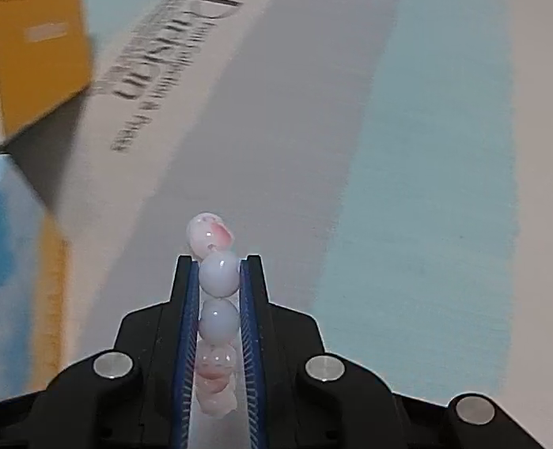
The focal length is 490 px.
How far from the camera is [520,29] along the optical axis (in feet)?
1.638

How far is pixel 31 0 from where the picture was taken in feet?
0.964

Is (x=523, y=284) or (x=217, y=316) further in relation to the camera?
(x=523, y=284)

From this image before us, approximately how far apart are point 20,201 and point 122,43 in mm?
293

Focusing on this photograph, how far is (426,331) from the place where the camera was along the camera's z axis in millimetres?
322

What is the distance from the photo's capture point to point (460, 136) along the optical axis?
1.359 ft

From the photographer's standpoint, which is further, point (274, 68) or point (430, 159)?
point (274, 68)

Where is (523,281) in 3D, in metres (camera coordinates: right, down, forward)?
(0.187, 0.048, 0.336)

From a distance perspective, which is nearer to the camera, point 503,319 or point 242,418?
point 242,418

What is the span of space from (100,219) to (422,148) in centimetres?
27.9

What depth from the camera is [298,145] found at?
0.413 metres

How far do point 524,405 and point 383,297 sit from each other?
0.433 ft

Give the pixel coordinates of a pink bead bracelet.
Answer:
(215, 279)

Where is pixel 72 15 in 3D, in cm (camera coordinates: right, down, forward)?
(-18.8, -19.1, 39.1)

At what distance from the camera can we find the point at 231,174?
15.63 inches

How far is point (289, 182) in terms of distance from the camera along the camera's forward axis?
0.392 m

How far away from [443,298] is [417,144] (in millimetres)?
145

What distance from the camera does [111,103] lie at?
447 millimetres
